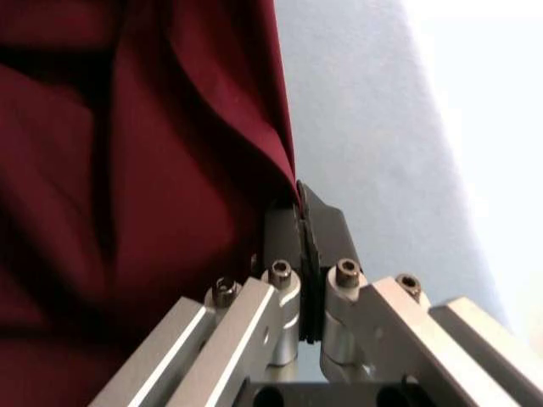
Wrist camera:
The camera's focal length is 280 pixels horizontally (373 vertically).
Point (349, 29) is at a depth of 37 cm.
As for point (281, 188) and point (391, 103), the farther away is point (391, 103).
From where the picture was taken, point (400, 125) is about 36 cm away.
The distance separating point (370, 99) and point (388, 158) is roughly 6 cm.
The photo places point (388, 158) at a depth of 37 cm.
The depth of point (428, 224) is 36 cm.
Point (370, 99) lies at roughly 37 cm from the camera.
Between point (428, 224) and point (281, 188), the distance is 30 cm.
